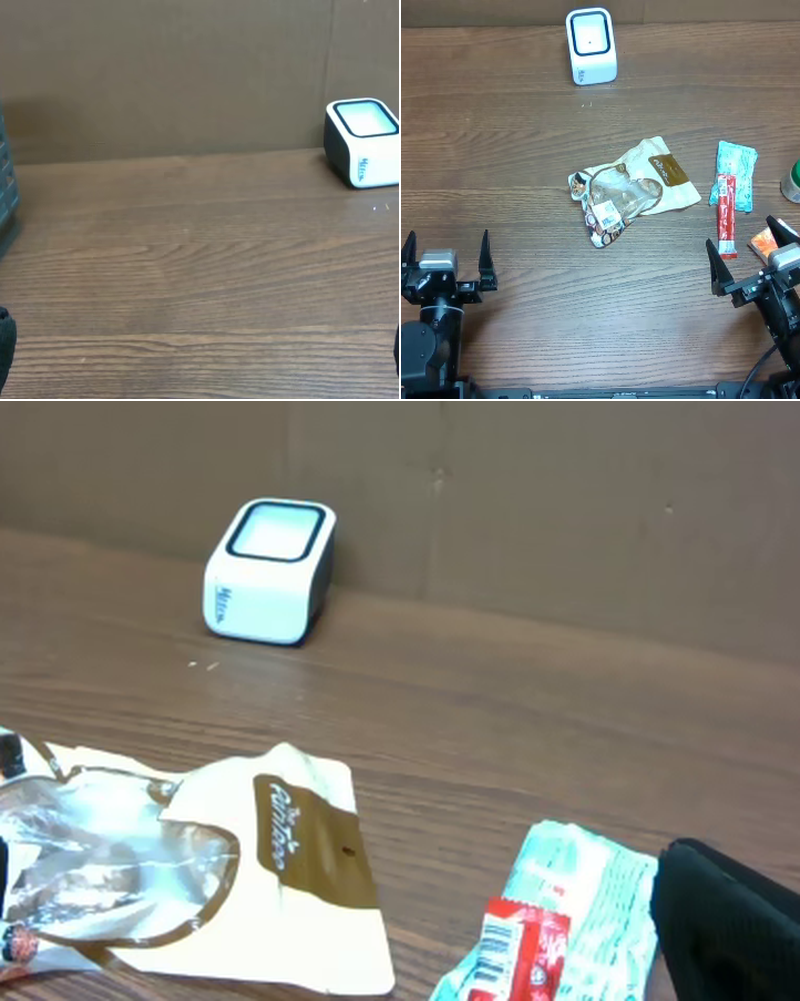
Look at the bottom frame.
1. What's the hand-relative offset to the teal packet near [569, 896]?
right: 10.3cm; down: 16.1cm; forward: 14.7cm
